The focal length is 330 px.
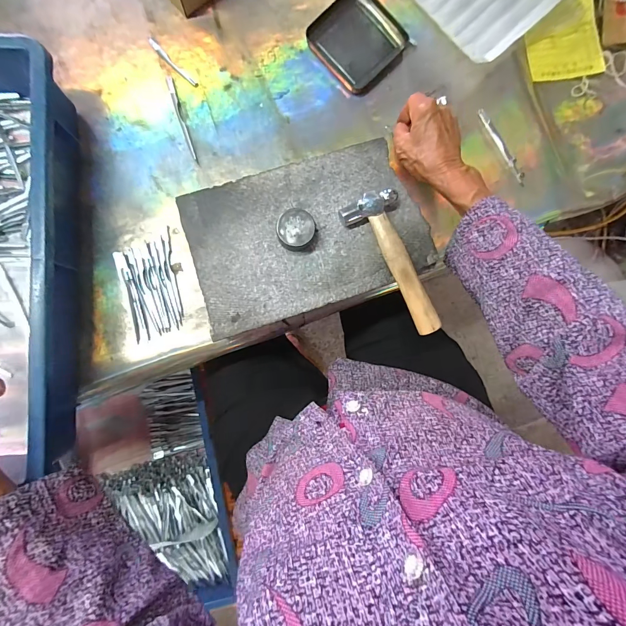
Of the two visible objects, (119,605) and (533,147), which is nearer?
(119,605)

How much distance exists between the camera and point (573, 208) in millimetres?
439

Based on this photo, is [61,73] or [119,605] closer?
[119,605]

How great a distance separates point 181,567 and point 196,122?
2.344 ft

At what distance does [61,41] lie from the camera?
1.311ft

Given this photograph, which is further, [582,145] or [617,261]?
[617,261]

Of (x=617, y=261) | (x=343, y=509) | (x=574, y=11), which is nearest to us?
(x=343, y=509)

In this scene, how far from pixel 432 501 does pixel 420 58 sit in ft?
1.67

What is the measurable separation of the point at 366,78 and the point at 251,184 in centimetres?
22.4

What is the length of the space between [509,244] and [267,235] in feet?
0.77

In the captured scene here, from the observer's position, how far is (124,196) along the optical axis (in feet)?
1.27

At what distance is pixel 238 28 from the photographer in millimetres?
414

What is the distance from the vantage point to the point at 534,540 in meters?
0.17

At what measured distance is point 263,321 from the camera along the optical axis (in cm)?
33.6

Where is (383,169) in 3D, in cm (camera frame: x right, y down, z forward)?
(7.5, -15.3, 35.1)

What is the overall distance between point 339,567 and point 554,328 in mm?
261

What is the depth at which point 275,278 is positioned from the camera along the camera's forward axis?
0.34 metres

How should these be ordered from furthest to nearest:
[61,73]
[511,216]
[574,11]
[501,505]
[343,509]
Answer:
[574,11] > [61,73] > [511,216] > [343,509] > [501,505]

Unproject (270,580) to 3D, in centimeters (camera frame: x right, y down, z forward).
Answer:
(-2.7, 16.6, 20.5)

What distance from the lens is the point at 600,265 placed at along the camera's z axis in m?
1.01

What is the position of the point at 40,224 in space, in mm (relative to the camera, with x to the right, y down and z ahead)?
(-256, -84, 310)

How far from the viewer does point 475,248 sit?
0.33 meters
